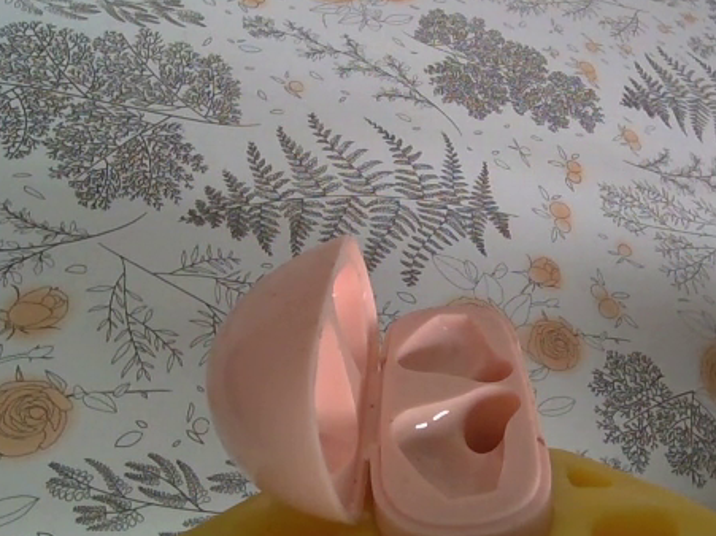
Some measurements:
For a two-finger grasp, how wide is the lid @ (296, 349)?
2.0 cm
Could you work out the distance between the pink charging case @ (431, 421) and the lid @ (296, 349)?
2.1 cm
